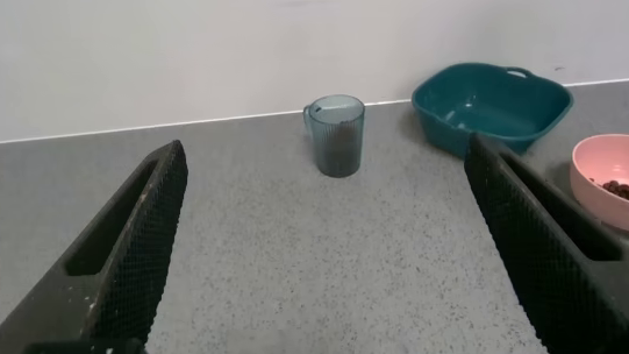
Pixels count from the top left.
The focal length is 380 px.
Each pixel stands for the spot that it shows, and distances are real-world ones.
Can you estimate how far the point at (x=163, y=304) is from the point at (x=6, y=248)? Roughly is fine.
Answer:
30 cm
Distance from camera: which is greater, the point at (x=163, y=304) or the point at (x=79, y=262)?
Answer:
the point at (x=163, y=304)
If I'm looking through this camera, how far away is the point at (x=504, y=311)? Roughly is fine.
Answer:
42 cm
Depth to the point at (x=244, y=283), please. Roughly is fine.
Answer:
47 cm
